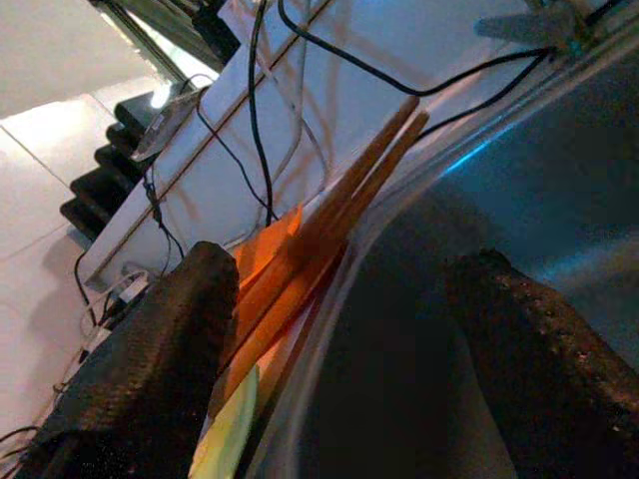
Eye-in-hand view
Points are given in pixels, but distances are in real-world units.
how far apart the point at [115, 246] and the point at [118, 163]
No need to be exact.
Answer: Around 16 cm.
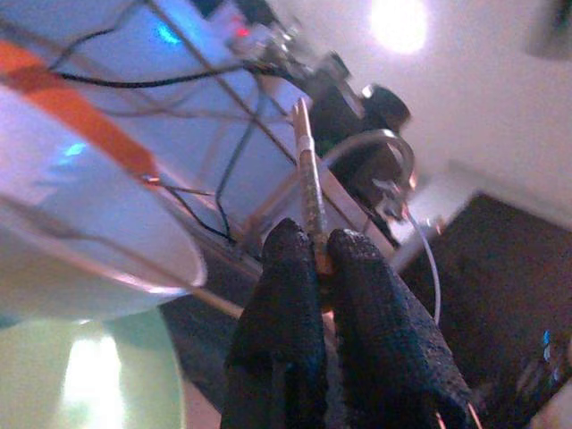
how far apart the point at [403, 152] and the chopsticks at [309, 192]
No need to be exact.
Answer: Around 48 cm.
